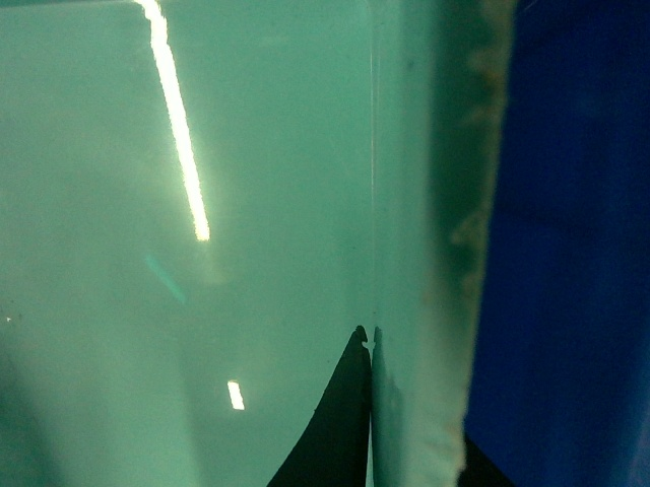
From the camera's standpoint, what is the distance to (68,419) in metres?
0.163

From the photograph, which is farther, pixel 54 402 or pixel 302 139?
pixel 54 402

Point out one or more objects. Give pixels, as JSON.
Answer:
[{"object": "box", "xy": [202, 305]}]

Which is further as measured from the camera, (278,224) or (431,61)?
(278,224)

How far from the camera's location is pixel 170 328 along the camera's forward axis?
0.158 m

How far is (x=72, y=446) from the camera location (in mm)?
165

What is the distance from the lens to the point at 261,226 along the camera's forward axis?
0.461 feet

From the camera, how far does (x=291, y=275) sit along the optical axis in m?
0.145

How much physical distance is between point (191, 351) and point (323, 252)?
0.223 feet

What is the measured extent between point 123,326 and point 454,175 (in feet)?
0.441

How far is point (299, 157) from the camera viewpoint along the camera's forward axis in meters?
0.133

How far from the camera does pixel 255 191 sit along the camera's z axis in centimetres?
13.7

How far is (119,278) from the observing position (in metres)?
0.153

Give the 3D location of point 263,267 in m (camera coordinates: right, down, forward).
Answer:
(-0.024, 0.005, 0.145)

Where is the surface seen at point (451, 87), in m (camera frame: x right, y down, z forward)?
(0.033, -0.045, 0.110)

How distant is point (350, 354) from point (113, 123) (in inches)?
4.35

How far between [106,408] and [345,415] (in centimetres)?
13.6
